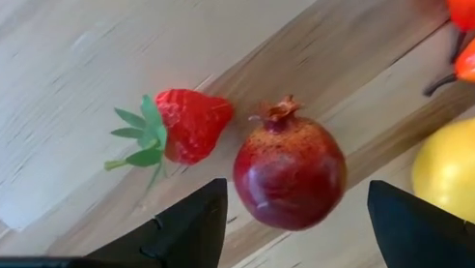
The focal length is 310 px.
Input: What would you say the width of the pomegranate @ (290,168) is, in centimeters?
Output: It's about 4.4cm across.
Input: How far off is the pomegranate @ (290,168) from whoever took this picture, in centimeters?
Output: 11.5cm.
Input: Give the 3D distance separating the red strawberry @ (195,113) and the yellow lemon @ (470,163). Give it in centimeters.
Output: Estimated: 11.5cm.
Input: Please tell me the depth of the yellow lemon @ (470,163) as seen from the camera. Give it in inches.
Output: I'd estimate 5.1in.
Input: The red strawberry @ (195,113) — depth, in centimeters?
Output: Approximately 12.2cm.
